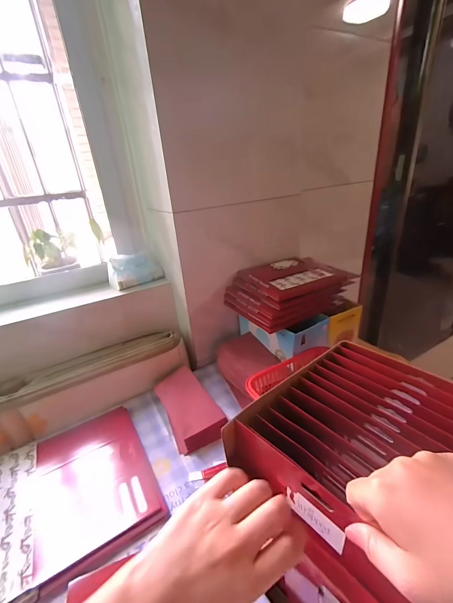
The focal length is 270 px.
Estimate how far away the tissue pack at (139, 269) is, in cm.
74.0
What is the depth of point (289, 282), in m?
0.662
